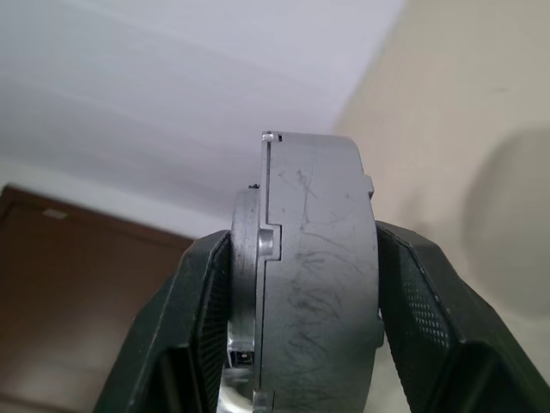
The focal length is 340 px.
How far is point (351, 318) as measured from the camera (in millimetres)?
77

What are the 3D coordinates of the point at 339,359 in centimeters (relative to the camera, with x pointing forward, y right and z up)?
(7.8, 1.6, -3.5)

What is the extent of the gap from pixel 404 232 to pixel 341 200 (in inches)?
0.70

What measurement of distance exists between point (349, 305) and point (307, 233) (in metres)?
0.019

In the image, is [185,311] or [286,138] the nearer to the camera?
[185,311]

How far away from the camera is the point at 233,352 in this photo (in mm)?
86

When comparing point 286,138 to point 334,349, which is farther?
point 286,138

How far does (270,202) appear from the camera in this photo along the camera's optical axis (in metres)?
0.085

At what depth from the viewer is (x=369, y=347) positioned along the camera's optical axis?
7.8 cm

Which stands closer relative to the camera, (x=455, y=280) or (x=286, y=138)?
(x=455, y=280)

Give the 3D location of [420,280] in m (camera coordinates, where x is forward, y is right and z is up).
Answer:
(0.069, 0.030, -0.015)

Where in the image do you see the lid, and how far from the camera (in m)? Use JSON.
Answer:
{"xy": [313, 285], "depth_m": 0.078}

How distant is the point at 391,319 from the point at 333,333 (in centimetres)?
1.6

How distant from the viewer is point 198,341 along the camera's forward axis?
6.1 centimetres

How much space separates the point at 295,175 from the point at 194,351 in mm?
50

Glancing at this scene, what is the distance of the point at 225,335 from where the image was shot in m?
0.084

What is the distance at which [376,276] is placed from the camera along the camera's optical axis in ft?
0.259

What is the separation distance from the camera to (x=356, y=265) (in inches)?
3.13
